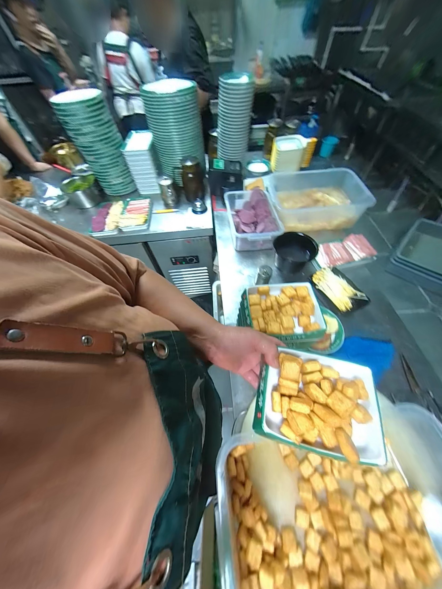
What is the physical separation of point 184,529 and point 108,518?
0.080 meters

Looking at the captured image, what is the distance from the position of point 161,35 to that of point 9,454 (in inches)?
34.87

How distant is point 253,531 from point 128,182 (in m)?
1.333

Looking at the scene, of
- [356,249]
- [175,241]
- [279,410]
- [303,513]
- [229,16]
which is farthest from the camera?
[175,241]

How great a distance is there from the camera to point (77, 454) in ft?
0.452

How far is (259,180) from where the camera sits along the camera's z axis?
37.07 inches

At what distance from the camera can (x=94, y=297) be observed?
0.596 ft

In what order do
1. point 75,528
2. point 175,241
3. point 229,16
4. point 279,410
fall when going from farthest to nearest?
1. point 175,241
2. point 229,16
3. point 279,410
4. point 75,528

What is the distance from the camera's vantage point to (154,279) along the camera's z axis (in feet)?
1.144

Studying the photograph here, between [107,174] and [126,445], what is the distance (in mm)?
1207

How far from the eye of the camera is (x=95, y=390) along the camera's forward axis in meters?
0.154

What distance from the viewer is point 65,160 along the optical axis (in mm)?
1140

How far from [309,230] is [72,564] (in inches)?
41.20

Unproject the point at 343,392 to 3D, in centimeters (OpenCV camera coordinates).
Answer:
(16.9, 13.6, 25.9)

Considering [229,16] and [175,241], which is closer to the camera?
[229,16]

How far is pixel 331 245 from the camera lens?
79.4 cm

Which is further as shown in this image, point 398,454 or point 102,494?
point 398,454

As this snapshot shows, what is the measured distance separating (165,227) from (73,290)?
80.0 centimetres

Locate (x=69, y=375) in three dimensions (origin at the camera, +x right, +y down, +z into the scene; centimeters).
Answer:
(-11.5, 6.1, 14.2)

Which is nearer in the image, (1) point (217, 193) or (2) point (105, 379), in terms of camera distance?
(2) point (105, 379)

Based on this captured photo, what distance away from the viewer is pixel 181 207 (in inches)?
37.69

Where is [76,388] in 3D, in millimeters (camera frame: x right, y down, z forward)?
(-110, 72, 143)

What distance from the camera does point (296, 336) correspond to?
37.6 cm
